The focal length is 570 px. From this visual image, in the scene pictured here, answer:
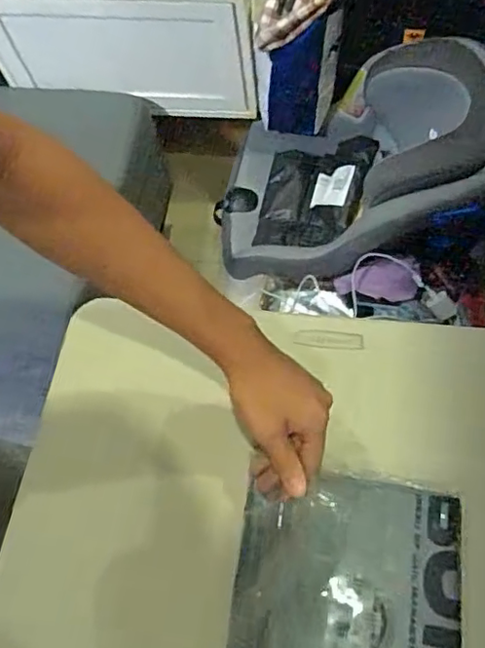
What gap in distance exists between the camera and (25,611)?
57.9cm

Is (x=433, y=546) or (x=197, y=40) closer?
(x=433, y=546)

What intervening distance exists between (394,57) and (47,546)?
988mm

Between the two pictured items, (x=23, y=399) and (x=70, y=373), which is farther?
(x=23, y=399)

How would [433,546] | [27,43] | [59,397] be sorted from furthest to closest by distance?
[27,43] > [59,397] > [433,546]

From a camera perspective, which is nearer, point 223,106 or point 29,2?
point 29,2

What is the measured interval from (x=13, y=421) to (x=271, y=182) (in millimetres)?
753

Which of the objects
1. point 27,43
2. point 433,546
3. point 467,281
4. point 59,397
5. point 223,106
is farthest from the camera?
point 223,106

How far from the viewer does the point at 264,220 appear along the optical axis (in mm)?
1293

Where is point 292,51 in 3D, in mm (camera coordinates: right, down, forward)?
(110, -602, 1162)

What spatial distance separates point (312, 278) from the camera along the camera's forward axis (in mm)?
1187

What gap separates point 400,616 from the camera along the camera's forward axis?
1.699ft

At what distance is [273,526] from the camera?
1.783ft

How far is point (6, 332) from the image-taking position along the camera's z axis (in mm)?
1241

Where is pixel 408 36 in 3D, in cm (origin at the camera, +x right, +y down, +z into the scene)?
(34.9, -60.7, 109.2)

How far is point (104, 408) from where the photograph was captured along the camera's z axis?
0.64 meters

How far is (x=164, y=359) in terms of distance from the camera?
639 millimetres

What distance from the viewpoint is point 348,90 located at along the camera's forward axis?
1.18m

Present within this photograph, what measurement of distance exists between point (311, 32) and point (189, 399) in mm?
867

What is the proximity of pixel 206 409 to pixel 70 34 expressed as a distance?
93.4 centimetres

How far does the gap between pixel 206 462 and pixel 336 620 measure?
0.584ft

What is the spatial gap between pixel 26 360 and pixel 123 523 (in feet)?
2.44

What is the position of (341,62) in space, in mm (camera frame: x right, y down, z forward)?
(216, -574, 1153)
